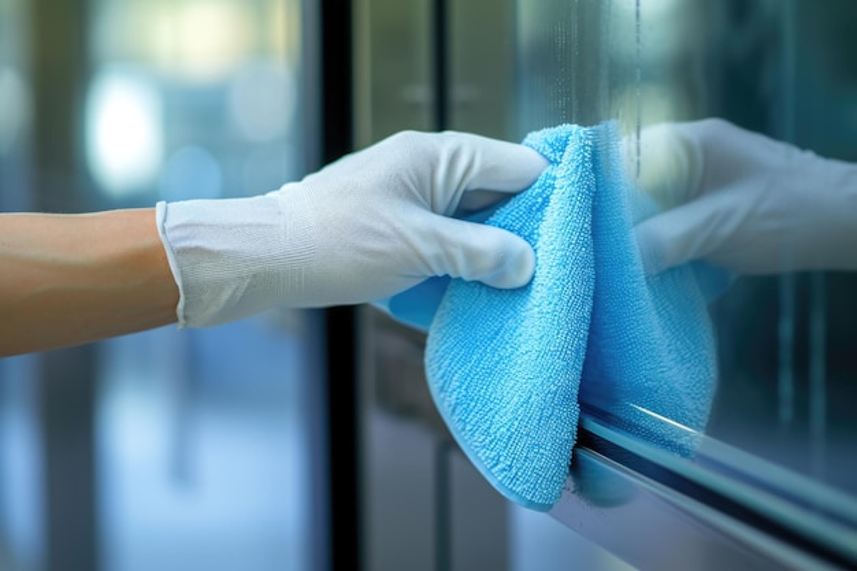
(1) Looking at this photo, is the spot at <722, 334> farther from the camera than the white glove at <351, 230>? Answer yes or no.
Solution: No.
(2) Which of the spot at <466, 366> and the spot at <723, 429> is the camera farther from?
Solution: The spot at <466, 366>.
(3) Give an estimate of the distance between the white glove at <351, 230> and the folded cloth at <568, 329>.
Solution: About 12.1 centimetres.
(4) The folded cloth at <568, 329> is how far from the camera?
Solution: About 63.8 centimetres.
